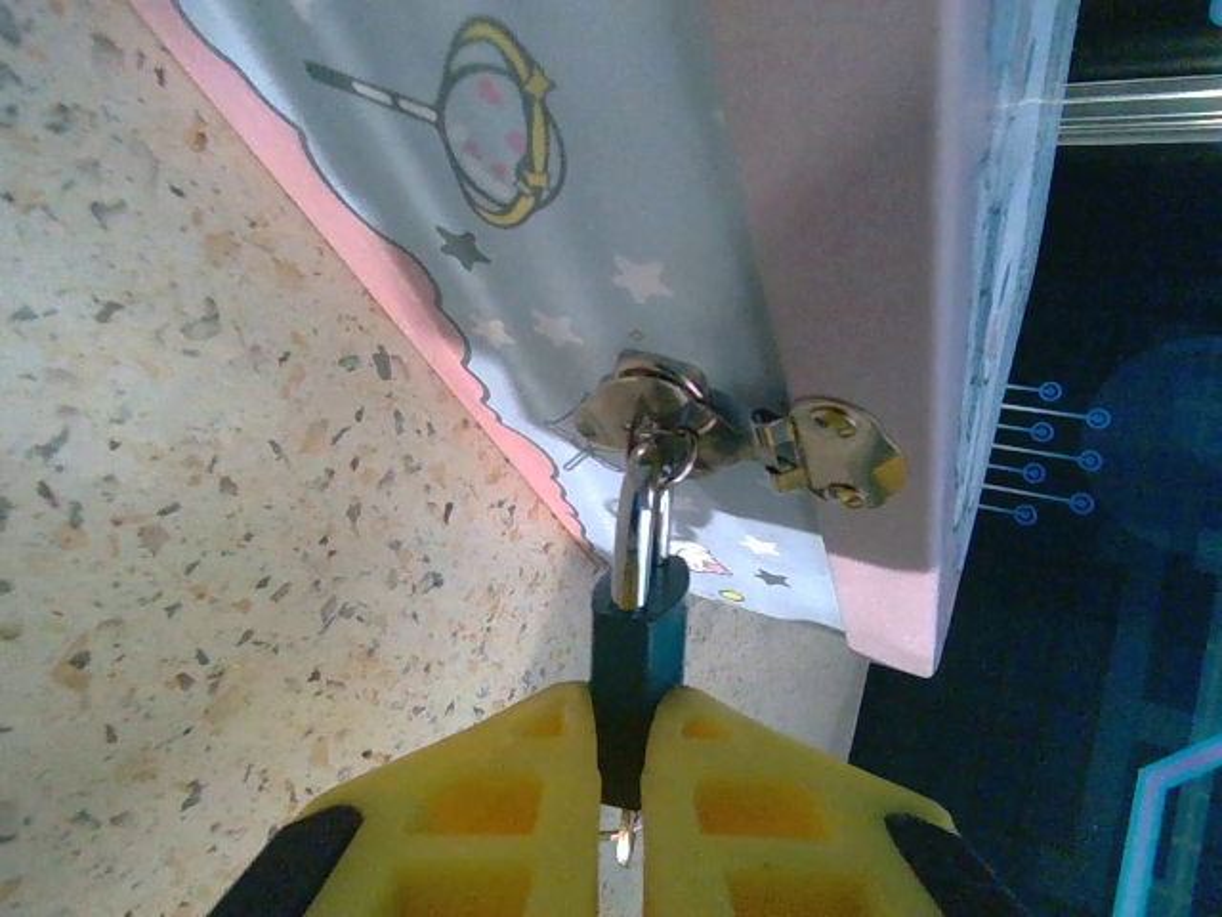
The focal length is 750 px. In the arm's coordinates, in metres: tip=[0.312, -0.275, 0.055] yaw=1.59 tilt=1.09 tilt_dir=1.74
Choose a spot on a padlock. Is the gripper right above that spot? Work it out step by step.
Padlock: pixel (634, 640)
Going straight down, the gripper lands at: (365, 634)
Offset right in the picture ≈ -0.003 m
Offset up in the picture ≈ 0.017 m
Picture right, in the arm's axes = (cos(yaw), sin(yaw)) = (cos(1.59), sin(1.59)) = (-0.019, 1.000)
Picture up, in the arm's axes = (-sin(yaw), cos(yaw)) = (-1.000, -0.019)
Move = offset right × picture right + offset up × picture up = -0.003 × (-0.019, 1.000) + 0.017 × (-1.000, -0.019) = (-0.017, -0.003) m
Goal = tip + move = (0.312, -0.275) + (-0.017, -0.003) = (0.295, -0.278) m
Length of the move = √((-0.017)² + (-0.003)²) = 0.017 m
Lined up (within 0.02 m)? 0.017 < 0.02, so yes
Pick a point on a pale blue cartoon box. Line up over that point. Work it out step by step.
Pale blue cartoon box: pixel (841, 191)
Going straight down, the gripper lands at: (365, 634)
Offset right in the picture ≈ -0.008 m, ignoring height (the point only appears right of the landing spot because of the viewpoint)
Offset up in the picture ≈ 0.064 m
Picture right, in the arm's axes = (cos(yaw), sin(yaw)) = (cos(1.59), sin(1.59)) = (-0.019, 1.000)
Picture up, in the arm's axes = (-sin(yaw), cos(yaw)) = (-1.000, -0.019)
Move = offset right × picture right + offset up × picture up = -0.008 × (-0.019, 1.000) + 0.064 × (-1.000, -0.019) = (-0.064, -0.009) m
Goal = tip + move = (0.312, -0.275) + (-0.064, -0.009) = (0.248, -0.284) m
Length of the move = √((-0.064)² + (-0.009)²) = 0.065 m
Lined up before the move (within 0.02 m)? 0.065 ≥ 0.02, so no
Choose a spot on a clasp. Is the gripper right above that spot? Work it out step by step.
Clasp: pixel (659, 405)
Going straight down, the gripper lands at: (365, 634)
Offset right in the picture ≈ 0.011 m
Offset up in the picture ≈ 0.040 m
Picture right, in the arm's axes = (cos(yaw), sin(yaw)) = (cos(1.59), sin(1.59)) = (-0.019, 1.000)
Picture up, in the arm's axes = (-sin(yaw), cos(yaw)) = (-1.000, -0.019)
Move = offset right × picture right + offset up × picture up = 0.011 × (-0.019, 1.000) + 0.040 × (-1.000, -0.019) = (-0.040, 0.010) m
Goal = tip + move = (0.312, -0.275) + (-0.040, 0.010) = (0.272, -0.265) m
Length of the move = √((-0.040)² + 0.010²) = 0.041 m
Lined up (within 0.02 m)? 0.041 ≥ 0.02, so no
